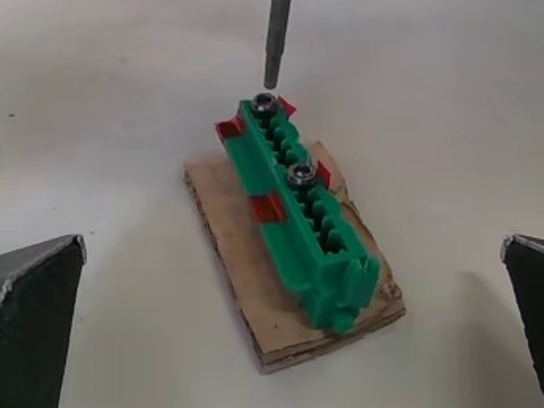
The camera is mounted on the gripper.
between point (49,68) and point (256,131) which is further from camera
point (49,68)
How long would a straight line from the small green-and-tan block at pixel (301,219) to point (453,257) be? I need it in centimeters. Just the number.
3.2
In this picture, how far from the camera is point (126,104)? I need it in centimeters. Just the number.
14.1
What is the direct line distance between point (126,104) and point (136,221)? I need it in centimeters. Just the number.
3.7
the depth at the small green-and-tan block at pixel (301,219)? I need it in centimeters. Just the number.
9.8
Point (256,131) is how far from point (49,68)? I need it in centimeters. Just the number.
7.0
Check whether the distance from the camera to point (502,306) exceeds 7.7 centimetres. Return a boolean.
true
